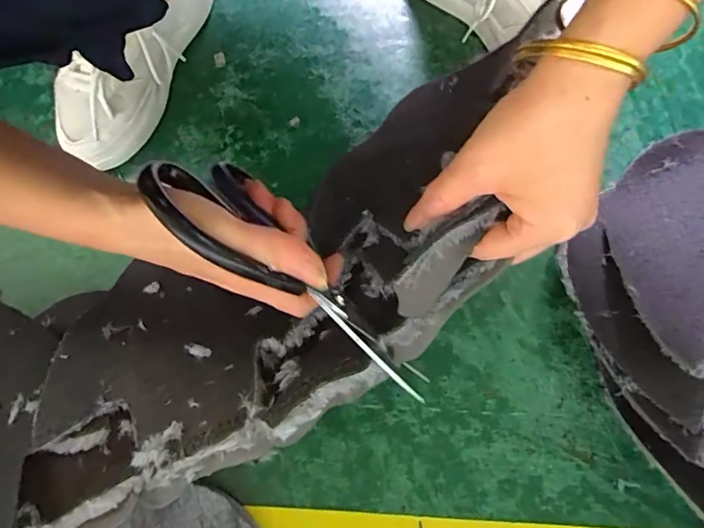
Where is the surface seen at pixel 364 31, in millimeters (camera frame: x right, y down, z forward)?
(13, -245, 490)

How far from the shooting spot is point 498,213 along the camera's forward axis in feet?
0.791

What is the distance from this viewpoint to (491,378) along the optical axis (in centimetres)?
38.9

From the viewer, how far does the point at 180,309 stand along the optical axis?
36.0 cm

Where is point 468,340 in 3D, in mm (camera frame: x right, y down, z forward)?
(99, 65, 398)

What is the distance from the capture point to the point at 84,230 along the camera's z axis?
0.236 meters

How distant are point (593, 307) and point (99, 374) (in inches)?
14.70

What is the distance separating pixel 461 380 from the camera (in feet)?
1.276

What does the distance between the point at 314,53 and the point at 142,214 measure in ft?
1.057

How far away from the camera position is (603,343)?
34.6cm

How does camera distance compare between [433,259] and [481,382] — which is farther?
[481,382]

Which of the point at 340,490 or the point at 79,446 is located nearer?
the point at 79,446

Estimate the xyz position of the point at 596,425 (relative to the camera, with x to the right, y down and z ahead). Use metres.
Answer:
(0.197, 0.130, 0.376)

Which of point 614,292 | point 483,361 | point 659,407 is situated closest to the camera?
point 659,407

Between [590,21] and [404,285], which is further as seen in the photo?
[404,285]

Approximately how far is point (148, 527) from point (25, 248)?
0.913ft

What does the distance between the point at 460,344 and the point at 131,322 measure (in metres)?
0.267

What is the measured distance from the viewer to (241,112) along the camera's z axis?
46.9 cm

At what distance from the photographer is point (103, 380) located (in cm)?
33.9

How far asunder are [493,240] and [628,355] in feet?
0.563

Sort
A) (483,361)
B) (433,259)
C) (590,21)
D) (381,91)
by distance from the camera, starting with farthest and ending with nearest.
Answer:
(381,91)
(483,361)
(433,259)
(590,21)

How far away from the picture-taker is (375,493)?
0.370 meters

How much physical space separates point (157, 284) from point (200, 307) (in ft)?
0.185
